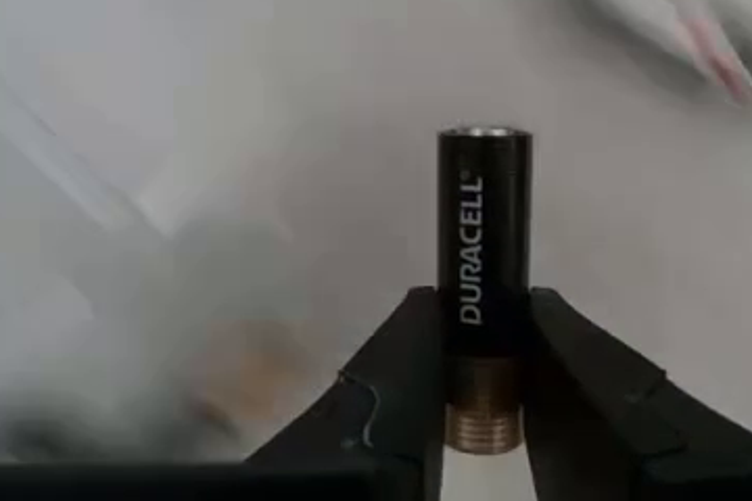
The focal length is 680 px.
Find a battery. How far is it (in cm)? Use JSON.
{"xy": [483, 278], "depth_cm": 9.5}
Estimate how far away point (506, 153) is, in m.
0.10
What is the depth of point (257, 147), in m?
0.15
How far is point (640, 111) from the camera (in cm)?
14.6
